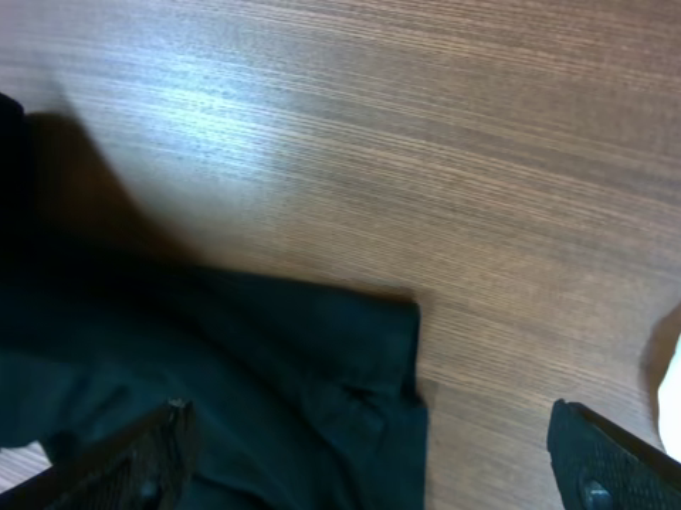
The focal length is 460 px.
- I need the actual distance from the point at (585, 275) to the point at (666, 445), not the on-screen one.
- 0.117 meters
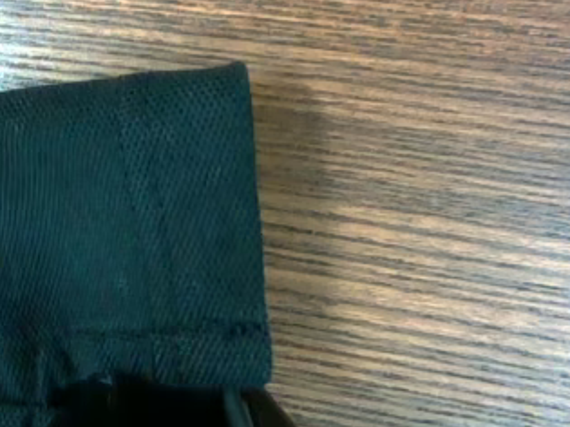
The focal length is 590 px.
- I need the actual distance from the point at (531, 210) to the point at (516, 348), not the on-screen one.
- 0.023 meters
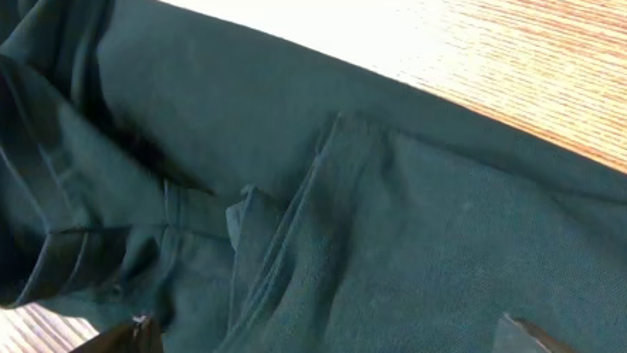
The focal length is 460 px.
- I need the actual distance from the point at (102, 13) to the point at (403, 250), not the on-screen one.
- 0.237 meters
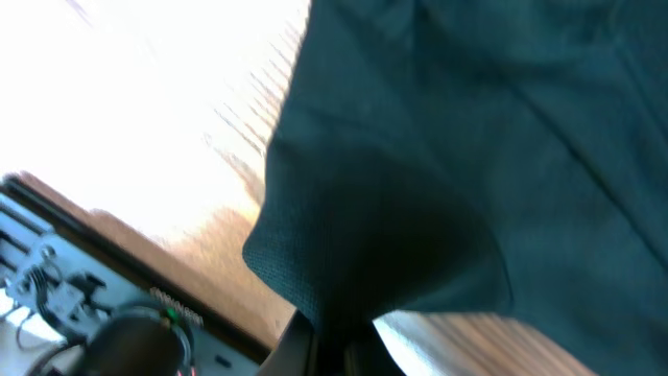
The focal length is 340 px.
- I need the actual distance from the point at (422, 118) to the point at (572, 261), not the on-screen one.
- 0.160 meters
